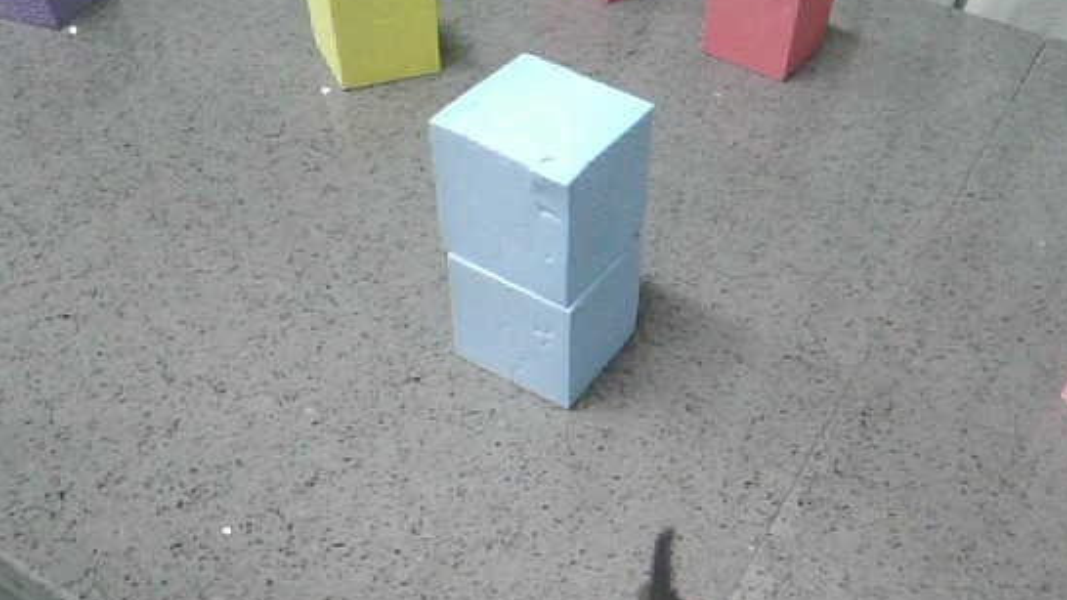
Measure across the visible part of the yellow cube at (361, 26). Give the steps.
Real size ≈ 7.3 cm
Edges: (313, 30), (435, 22)
Size in the image = sqrt((435 - 313)^2 + (30 - 22)^2) = 122 px
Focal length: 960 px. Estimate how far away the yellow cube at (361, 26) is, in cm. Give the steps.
Depth = focal length * real size / size in the image = 960 * 7.3 / 122 = 57.4 cm
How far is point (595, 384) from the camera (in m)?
0.427
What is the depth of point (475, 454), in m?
0.398
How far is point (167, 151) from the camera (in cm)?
51.6
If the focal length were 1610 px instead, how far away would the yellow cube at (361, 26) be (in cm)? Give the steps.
Depth = focal length * real size / size in the image = 1610 * 7.3 / 122 = 96.3 cm
